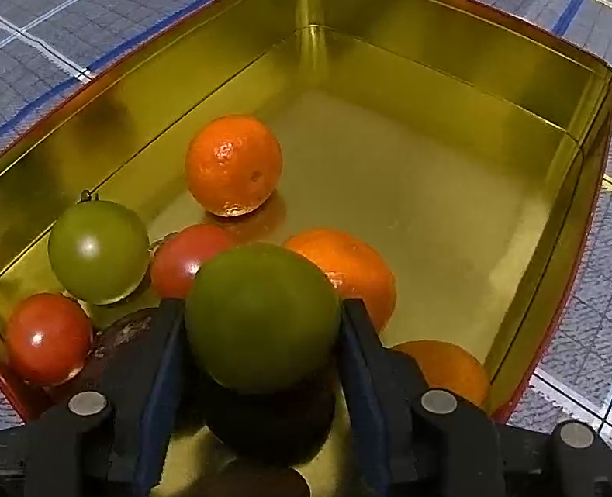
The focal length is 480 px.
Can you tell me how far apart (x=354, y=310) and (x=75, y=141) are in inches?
5.13

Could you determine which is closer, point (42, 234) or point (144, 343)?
point (144, 343)

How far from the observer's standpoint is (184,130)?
21.3cm

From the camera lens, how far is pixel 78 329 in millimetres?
137

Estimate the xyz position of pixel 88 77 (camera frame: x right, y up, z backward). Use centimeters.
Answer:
(-12.7, 9.8, -24.4)

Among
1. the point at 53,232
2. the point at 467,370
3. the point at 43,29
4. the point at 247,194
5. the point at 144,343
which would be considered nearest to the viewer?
the point at 144,343

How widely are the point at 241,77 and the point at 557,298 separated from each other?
0.606 ft

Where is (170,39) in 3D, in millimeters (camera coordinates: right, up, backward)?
(-57, 88, -182)

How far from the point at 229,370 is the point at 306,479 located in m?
0.06

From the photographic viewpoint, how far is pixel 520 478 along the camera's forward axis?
0.232ft

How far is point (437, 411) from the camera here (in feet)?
0.26

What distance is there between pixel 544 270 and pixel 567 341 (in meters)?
0.03

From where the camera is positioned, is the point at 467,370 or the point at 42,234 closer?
the point at 467,370

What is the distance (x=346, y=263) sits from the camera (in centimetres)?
13.8

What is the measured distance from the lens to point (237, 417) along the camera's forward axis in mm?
119

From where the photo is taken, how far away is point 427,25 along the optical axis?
217mm

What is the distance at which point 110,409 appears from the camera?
0.245 feet

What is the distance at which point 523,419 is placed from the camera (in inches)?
5.67

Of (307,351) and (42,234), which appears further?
(42,234)

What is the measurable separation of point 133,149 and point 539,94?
195mm

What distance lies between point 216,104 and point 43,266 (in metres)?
0.11

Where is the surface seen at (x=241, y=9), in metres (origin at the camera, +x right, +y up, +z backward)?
(-0.030, 0.115, -0.208)

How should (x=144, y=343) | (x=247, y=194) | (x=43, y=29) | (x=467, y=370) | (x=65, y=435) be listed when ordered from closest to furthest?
(x=65, y=435)
(x=144, y=343)
(x=467, y=370)
(x=247, y=194)
(x=43, y=29)
